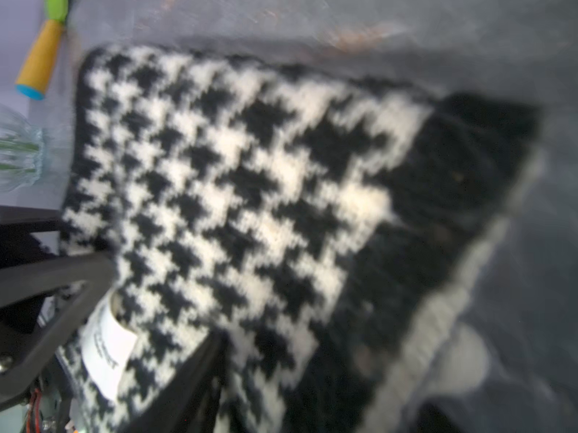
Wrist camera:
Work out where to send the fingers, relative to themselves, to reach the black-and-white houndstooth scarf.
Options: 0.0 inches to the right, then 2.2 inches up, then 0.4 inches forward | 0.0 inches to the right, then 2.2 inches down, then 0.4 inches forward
0.0 inches to the right, then 2.2 inches up, then 0.4 inches forward
